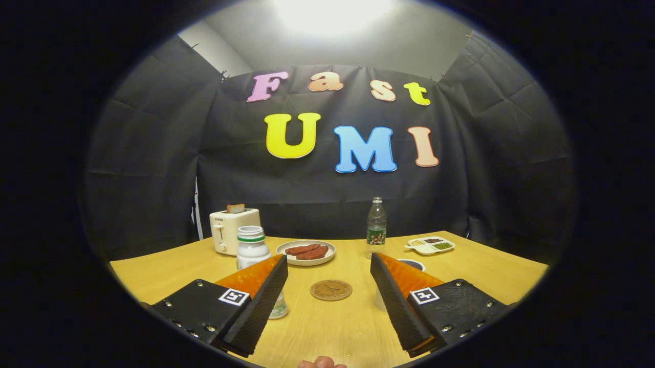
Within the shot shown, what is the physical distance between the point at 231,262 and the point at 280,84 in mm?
1178

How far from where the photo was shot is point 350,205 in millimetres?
882

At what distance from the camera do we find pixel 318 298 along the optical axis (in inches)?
10.23

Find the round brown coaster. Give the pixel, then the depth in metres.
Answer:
(331, 289), 0.292 metres

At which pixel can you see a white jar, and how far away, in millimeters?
(251, 249), 187 millimeters

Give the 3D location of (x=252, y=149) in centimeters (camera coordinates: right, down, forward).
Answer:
(-44.5, -26.1, 83.1)

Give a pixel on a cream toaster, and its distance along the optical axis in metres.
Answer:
(233, 230), 0.431 metres

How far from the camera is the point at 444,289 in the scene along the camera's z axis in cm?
6.3

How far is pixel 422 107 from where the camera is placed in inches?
36.79

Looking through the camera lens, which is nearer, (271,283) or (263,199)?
(271,283)

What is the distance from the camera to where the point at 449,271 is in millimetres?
303

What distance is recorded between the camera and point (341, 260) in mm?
466

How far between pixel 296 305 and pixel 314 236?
618 millimetres

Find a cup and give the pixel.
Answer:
(412, 263)

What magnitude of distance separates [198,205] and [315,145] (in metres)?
0.811

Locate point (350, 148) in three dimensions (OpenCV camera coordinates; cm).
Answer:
(10.0, -26.4, 90.0)

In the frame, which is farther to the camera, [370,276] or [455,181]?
[455,181]

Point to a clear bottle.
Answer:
(376, 226)

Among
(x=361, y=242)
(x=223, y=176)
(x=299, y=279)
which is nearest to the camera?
(x=299, y=279)

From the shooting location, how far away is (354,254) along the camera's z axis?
20.68 inches

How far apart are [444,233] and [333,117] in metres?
0.931

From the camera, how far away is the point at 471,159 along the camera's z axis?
830 millimetres

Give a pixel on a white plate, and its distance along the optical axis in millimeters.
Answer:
(308, 262), 407 millimeters
